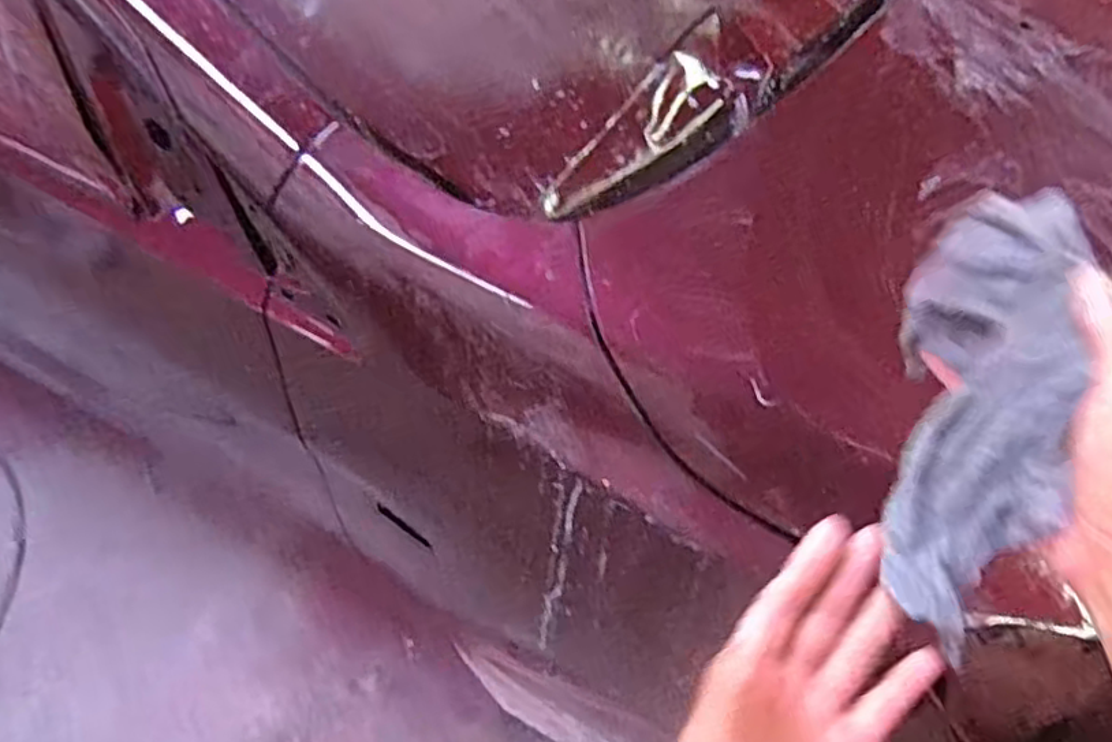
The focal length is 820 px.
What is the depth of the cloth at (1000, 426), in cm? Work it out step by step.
Edge pixels: (997, 194), (955, 663)
True size ~ 24.2 cm
Size in pixels = sqrt((997 - 955)**2 + (663 - 194)**2) = 471 px
Depth = focal length * true size / size in pixels = 820 * 24.2 / 471 = 42.1 cm
